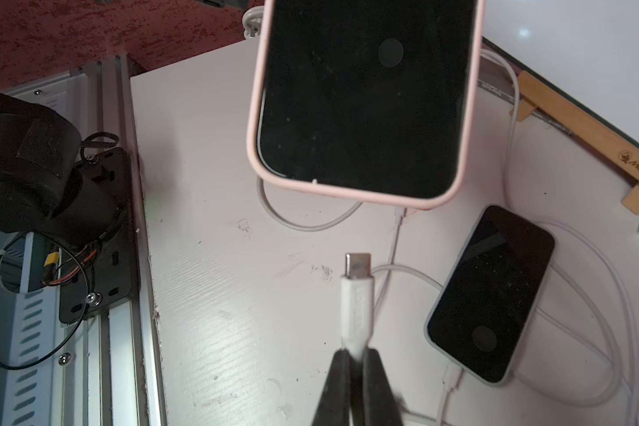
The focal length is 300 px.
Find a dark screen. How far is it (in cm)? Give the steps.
Location: (360, 75)
Endpoints: (259, 47), (476, 76)
Span in pixels = sqrt((476 - 259)^2 + (76 - 47)^2) = 219 px
Physical span ≈ 7.0 cm
Distance = focal length * physical span / span in pixels = 300 * 7.0 / 219 = 9.6 cm
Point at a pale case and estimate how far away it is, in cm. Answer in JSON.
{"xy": [492, 296], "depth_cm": 28.0}
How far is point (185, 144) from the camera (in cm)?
40.3
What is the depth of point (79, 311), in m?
0.292
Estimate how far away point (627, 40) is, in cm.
29.4
